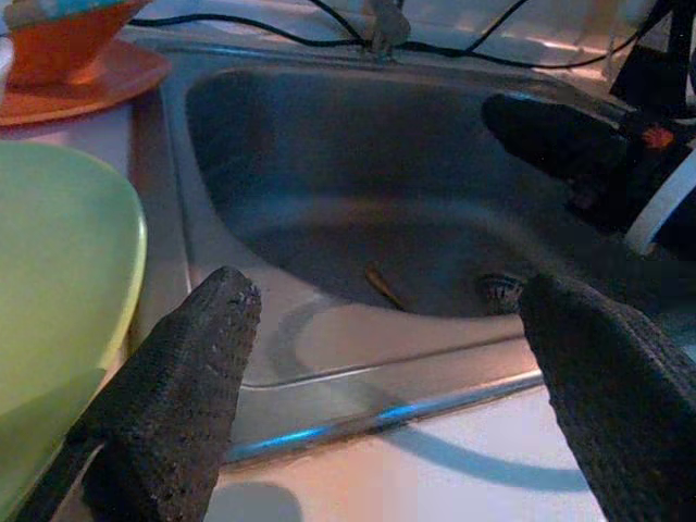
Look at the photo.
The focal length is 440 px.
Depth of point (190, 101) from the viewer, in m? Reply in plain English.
Point (190, 101) is at a depth of 0.337 m.

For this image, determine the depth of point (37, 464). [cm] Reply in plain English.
Point (37, 464) is at a depth of 9.8 cm.

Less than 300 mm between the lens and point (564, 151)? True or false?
true

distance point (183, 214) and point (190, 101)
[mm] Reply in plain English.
The Euclidean distance from point (183, 214) to point (190, 101) measures 176 mm.

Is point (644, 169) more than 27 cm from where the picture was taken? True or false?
false

